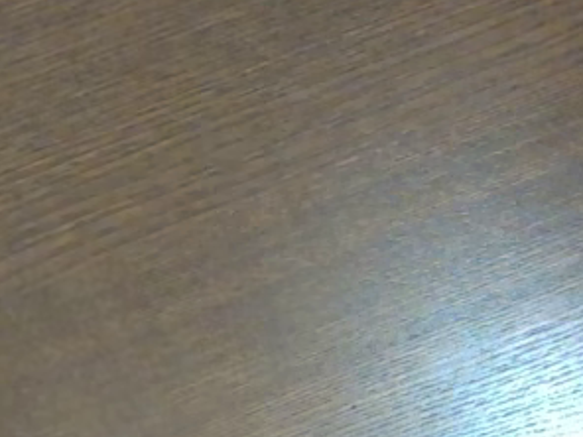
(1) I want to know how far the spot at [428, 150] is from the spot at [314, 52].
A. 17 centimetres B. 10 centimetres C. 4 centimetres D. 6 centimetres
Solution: D.
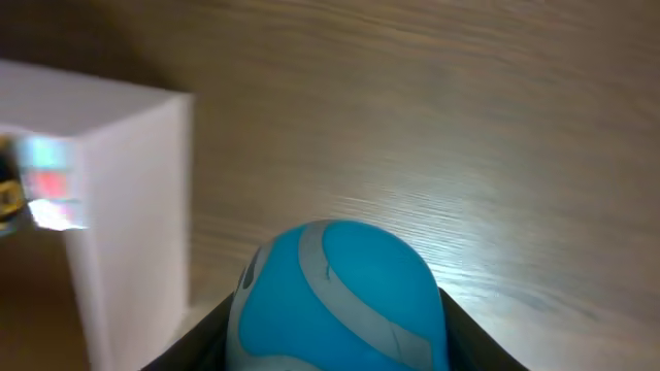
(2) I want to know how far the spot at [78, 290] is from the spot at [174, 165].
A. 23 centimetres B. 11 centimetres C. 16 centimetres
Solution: C.
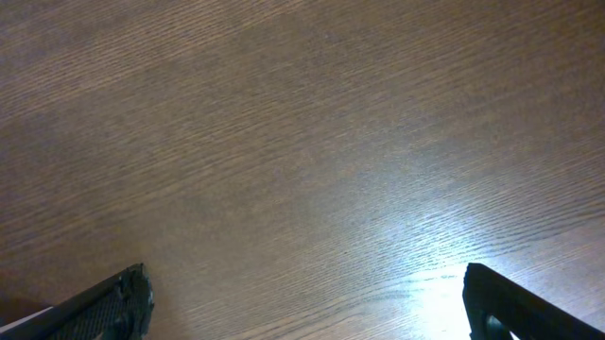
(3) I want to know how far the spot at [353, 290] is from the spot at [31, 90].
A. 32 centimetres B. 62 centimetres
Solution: A.
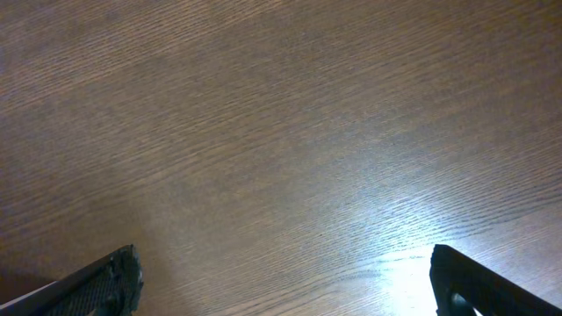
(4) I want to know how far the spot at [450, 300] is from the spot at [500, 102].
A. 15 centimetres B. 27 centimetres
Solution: B.
